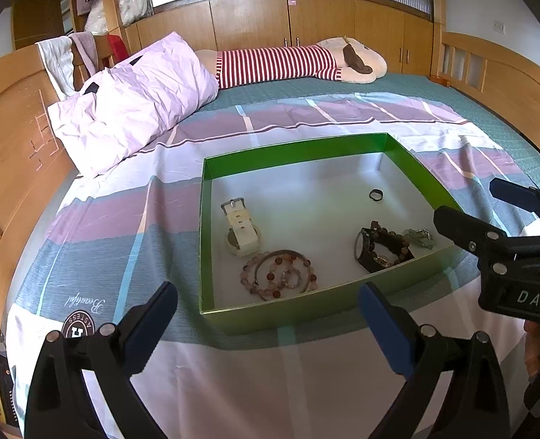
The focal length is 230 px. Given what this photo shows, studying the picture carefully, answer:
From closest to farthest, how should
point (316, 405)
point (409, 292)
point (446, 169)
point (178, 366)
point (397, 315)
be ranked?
point (397, 315) → point (316, 405) → point (178, 366) → point (409, 292) → point (446, 169)

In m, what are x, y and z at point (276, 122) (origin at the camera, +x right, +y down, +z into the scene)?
(0.016, -0.230, 0.501)

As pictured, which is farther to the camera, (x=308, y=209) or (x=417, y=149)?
(x=417, y=149)

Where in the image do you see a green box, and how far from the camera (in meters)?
(296, 148), 0.291 meters

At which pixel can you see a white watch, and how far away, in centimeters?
(241,228), 21.5 centimeters

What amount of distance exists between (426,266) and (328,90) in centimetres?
72.8

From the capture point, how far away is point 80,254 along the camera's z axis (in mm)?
275

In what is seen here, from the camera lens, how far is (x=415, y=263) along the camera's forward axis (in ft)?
0.517

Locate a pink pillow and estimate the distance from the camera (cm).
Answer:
[132, 100], 43.4 cm

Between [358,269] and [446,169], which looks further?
[446,169]

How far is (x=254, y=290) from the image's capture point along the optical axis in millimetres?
222

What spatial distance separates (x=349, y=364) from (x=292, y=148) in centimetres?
26.2

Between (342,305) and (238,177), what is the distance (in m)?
0.213

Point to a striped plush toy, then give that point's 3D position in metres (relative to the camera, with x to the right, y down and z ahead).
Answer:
(288, 62), at (0.081, -0.660, 0.774)

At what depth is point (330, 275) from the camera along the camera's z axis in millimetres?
231

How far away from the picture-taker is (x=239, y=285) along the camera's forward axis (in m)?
0.232

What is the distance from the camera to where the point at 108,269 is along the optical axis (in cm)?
25.5

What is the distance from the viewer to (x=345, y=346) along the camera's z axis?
0.178 m

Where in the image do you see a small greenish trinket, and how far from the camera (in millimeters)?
(418,238), 237 millimeters

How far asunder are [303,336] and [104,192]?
468 mm

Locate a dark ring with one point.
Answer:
(375, 195)

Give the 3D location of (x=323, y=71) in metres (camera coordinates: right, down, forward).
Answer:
(0.232, -0.633, 0.788)

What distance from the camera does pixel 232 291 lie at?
0.227 metres
